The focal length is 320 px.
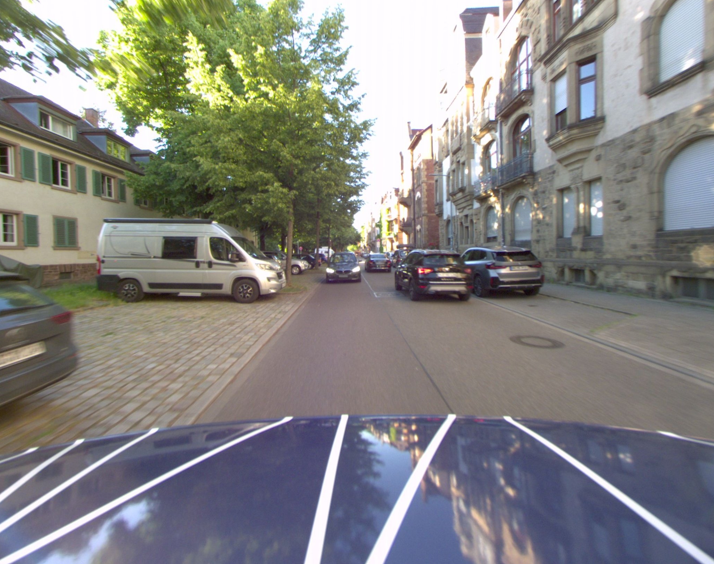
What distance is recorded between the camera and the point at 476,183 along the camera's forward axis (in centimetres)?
1980

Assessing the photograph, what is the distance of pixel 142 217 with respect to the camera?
19.9 m

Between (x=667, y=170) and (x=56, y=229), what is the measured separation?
2255cm

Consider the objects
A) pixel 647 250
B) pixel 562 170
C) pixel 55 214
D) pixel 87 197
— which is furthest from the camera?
pixel 87 197

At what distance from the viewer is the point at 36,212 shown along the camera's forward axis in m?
13.0

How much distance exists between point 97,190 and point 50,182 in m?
2.67

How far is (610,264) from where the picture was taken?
10080 mm

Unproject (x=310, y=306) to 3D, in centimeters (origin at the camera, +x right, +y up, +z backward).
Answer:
(-146, -75, -983)

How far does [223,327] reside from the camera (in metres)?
6.98

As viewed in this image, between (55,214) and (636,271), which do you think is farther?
(55,214)

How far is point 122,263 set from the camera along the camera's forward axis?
897 centimetres

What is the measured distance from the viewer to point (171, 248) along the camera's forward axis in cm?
1004

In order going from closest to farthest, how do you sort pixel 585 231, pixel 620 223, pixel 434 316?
pixel 434 316
pixel 620 223
pixel 585 231

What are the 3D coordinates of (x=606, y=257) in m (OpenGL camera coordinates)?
(7.76, 0.80, -10.18)

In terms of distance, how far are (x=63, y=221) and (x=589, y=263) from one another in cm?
2203

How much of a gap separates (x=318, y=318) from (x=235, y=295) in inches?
112

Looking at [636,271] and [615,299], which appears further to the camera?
[615,299]

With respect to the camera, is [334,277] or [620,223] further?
[334,277]

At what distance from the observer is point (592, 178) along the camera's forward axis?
1047 cm

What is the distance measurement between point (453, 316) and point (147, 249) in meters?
8.77

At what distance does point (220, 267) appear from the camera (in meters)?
9.12

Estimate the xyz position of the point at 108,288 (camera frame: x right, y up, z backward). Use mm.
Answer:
(-7277, -168, -9015)

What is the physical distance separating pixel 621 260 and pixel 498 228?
8.27 m
